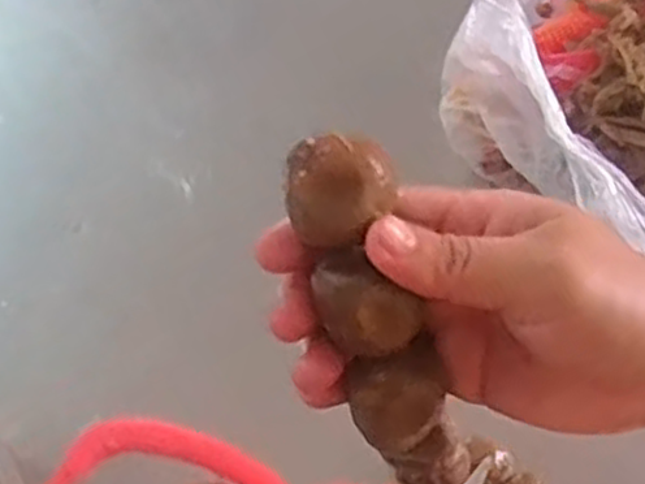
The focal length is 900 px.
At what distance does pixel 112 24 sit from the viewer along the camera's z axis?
70.6cm

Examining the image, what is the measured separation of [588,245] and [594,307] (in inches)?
0.78

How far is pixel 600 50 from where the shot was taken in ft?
1.714

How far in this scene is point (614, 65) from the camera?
51.5 centimetres

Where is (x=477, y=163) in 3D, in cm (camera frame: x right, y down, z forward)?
(10.1, -5.0, 56.8)

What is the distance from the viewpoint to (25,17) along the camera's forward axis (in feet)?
2.351

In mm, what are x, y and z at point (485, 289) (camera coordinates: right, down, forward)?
(49, 14, 263)

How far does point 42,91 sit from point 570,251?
507 millimetres

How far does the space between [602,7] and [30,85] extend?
0.397 metres

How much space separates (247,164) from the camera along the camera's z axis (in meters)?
0.632

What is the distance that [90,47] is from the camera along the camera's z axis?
0.697 meters

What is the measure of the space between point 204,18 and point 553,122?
366 mm

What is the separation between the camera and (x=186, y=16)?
0.708 m

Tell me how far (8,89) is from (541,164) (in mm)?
390

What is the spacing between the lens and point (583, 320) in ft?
0.840

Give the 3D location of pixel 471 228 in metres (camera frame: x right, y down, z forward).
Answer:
(0.048, -0.004, 0.280)

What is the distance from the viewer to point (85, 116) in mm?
669
